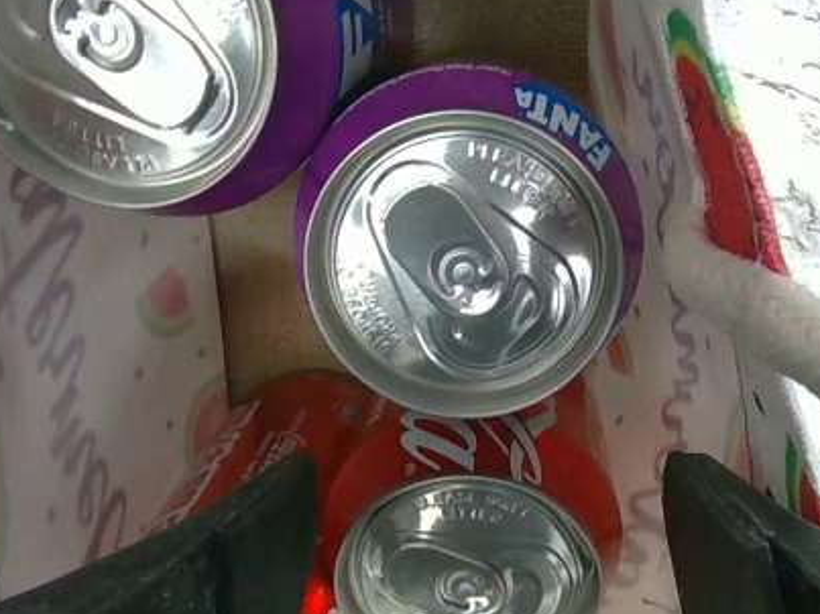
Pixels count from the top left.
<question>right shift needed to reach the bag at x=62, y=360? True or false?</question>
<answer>False.</answer>
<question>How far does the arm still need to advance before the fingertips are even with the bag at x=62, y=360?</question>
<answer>Roughly 4 cm.</answer>
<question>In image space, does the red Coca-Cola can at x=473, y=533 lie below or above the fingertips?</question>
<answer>Below.</answer>
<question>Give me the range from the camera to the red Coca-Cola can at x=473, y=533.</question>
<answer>Roughly 16 cm.</answer>
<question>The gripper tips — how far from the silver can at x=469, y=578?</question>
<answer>Roughly 3 cm.</answer>
